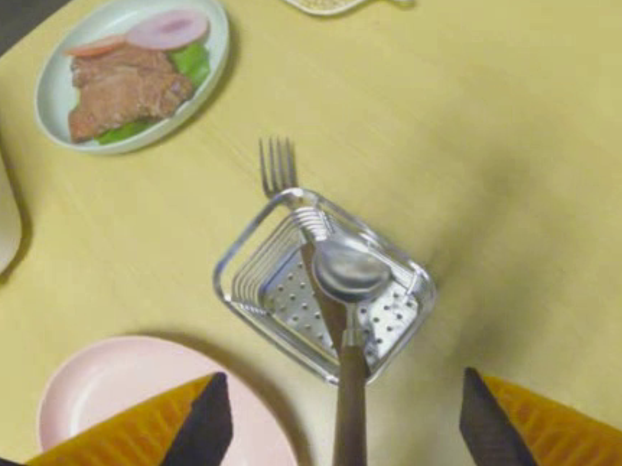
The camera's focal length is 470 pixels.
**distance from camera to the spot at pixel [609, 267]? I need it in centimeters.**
29.9 centimeters

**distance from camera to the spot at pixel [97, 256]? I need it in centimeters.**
36.1 centimeters

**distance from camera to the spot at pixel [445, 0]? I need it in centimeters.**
39.7 centimeters

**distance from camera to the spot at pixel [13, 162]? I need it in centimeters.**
40.4 centimeters

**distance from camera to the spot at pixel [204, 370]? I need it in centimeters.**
31.0 centimeters

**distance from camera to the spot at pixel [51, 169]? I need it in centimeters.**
39.4 centimeters

